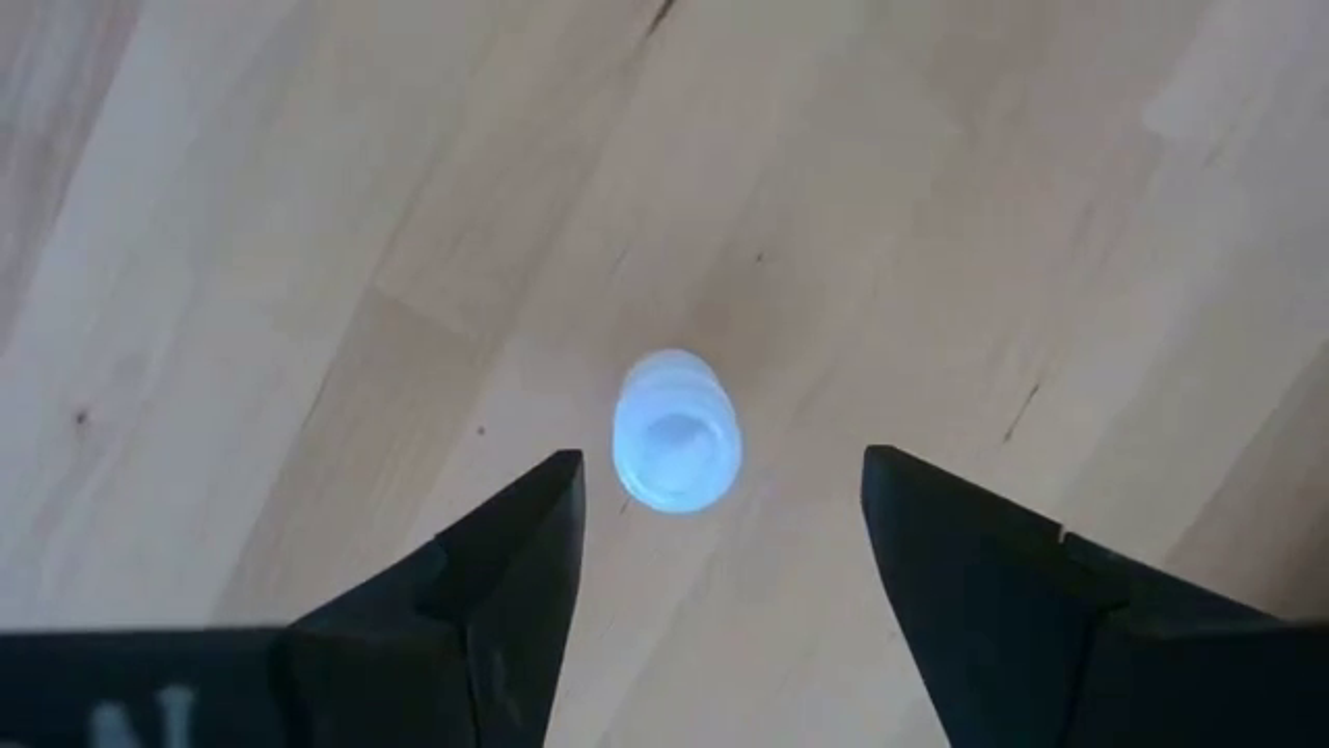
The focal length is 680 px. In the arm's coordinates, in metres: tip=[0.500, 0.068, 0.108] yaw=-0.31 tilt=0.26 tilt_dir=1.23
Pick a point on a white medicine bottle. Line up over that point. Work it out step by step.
White medicine bottle: pixel (675, 433)
Going straight down, the gripper lands at: (706, 423)
Offset right in the image ≈ -0.008 m
Offset up in the image ≈ -0.002 m
Image right, in the arm's axes = (cos(yaw), sin(yaw)) = (cos(-0.31), sin(-0.31)) = (0.952, -0.305)
Image up, in the arm's axes = (-sin(yaw), cos(yaw)) = (0.305, 0.952)
Move = offset right × image right + offset up × image up = -0.008 × (0.952, -0.305) + (-0.002) × (0.305, 0.952) = (-0.008, 0.001) m
New position = tip + move = (0.500, 0.068) + (-0.008, 0.001) = (0.492, 0.069) m
Length of the move = √((-0.008)² + 0.001²) = 0.008 m
Lined up before the move (within 0.02 m)? 0.008 < 0.02, so yes
